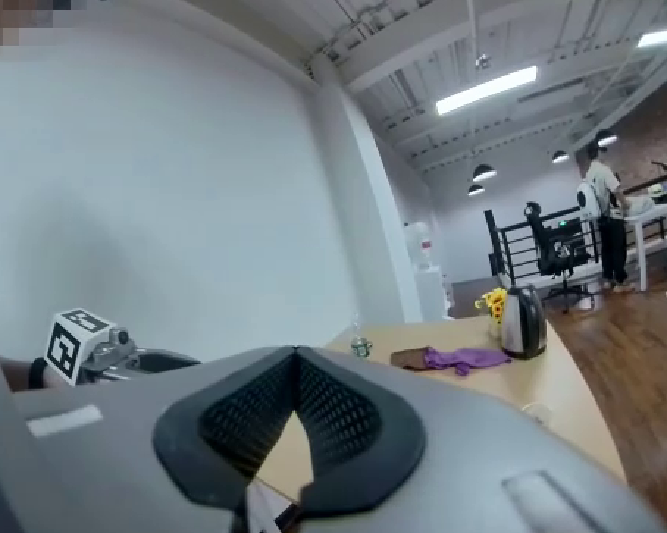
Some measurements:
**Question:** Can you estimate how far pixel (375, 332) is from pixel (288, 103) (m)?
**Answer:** Somewhere around 1.58 m.

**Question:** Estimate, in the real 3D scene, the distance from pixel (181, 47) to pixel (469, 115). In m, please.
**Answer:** Looks like 4.34 m.

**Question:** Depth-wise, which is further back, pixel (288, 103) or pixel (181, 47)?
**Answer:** Pixel (288, 103) is more distant.

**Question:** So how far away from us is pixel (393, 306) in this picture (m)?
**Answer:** 1.55 m or so.

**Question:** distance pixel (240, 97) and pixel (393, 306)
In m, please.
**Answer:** It comes to 1.61 m.

